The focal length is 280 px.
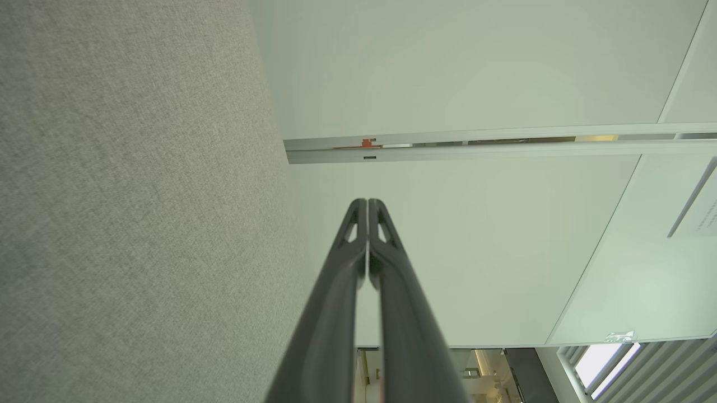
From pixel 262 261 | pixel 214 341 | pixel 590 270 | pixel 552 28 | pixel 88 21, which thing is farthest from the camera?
pixel 590 270

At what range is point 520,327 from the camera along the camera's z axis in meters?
1.172

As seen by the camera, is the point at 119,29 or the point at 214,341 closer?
the point at 119,29

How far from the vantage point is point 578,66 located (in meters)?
0.616

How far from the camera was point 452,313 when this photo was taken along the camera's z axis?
1.130m

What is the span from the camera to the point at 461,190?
2.653 feet

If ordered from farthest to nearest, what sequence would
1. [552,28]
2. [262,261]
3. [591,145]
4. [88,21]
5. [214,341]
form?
[591,145] → [552,28] → [262,261] → [214,341] → [88,21]

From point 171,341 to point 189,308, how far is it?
0.079 feet

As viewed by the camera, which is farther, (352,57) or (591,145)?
(591,145)

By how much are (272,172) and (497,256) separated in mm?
887

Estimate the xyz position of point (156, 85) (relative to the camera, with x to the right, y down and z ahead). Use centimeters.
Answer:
(-13.2, -6.9, 17.3)

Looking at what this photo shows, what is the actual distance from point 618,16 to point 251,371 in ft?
3.067

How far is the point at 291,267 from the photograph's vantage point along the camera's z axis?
40.4 centimetres

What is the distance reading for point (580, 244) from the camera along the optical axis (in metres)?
0.931

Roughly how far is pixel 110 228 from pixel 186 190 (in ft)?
0.197

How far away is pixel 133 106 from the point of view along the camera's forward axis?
156 millimetres

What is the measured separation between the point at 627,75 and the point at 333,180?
0.779 meters

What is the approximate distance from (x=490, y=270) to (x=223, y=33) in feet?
3.472

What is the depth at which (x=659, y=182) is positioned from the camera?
80.5 centimetres

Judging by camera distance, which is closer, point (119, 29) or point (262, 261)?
point (119, 29)

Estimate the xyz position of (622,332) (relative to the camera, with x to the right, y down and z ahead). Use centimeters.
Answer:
(126.5, 68.3, 123.1)

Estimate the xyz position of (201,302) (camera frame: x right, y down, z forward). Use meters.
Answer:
(-0.124, 0.088, 0.209)

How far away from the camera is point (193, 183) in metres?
0.206
